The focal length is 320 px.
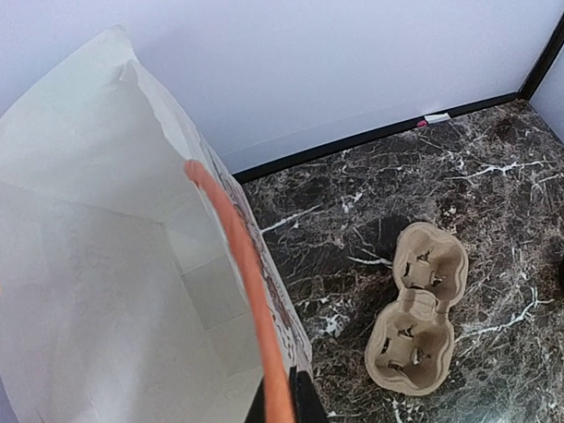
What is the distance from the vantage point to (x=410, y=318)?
34.2cm

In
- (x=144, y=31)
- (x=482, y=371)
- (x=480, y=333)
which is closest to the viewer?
(x=144, y=31)

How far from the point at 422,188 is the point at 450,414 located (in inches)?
13.30

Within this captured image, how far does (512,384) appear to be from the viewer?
316 millimetres

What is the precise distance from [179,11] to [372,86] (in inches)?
12.42

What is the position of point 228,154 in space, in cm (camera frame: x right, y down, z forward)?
(-8.0, -8.5, 46.5)

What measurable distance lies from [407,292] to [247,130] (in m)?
0.304

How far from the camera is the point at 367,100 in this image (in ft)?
1.591

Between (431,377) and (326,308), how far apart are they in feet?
0.520

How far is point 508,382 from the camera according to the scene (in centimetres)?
31.9

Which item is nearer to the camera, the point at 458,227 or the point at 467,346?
the point at 467,346

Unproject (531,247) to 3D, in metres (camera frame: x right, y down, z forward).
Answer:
(0.421, 0.058, 0.418)

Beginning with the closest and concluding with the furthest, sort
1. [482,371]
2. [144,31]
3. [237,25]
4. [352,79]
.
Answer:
[144,31] → [237,25] → [482,371] → [352,79]

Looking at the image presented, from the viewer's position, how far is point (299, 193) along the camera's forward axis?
470 millimetres

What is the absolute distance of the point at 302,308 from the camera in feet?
1.267

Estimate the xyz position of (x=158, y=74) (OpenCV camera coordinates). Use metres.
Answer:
(-0.135, -0.151, 0.308)

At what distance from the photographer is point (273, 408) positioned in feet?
0.223

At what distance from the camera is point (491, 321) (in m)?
0.365

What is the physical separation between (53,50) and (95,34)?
4.7 cm

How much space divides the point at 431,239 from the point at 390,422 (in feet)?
0.790

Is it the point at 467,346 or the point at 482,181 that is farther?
the point at 482,181

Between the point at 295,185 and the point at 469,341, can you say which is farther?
the point at 295,185

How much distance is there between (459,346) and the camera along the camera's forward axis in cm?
35.2
